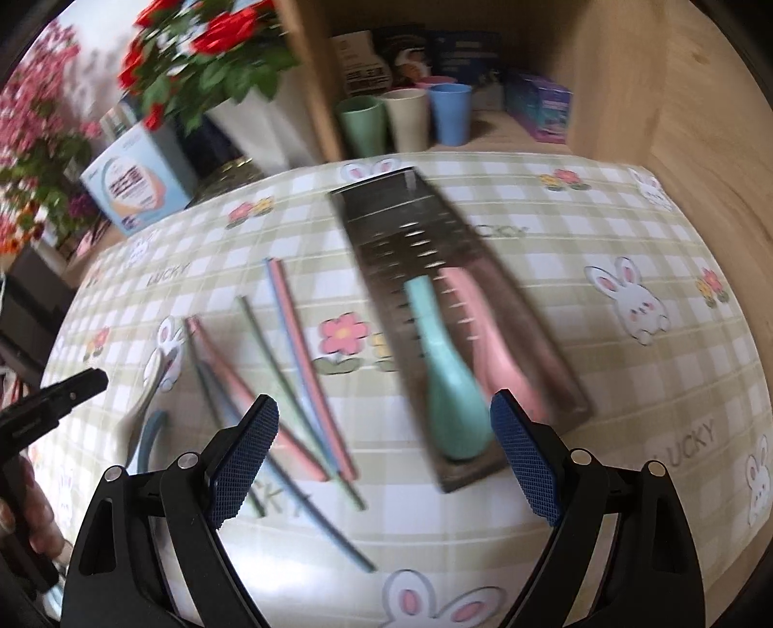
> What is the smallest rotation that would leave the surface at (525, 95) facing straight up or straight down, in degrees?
About 89°
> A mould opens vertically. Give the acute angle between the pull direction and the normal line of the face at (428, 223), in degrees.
About 2°
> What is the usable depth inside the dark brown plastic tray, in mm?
About 41 millimeters
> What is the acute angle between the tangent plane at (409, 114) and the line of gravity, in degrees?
About 8°
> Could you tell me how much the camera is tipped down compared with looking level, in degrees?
About 55°
